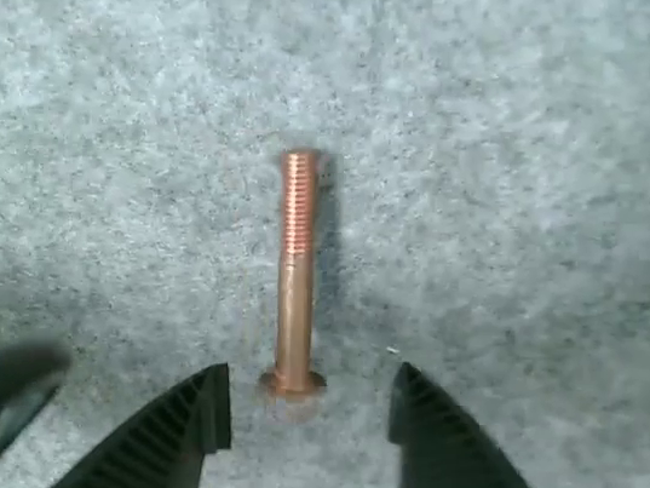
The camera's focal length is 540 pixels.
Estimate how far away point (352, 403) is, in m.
0.185
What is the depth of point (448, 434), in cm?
10.8
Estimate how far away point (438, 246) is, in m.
0.154
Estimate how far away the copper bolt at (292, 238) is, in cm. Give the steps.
Physical span ≈ 7.5 cm
Opposite edges: (292, 151), (292, 400)
Span in pixels = 400 − 151 = 249 px
Depth = focal length × physical span / span in pixels = 540 × 7.5 / 249 = 16.3 cm
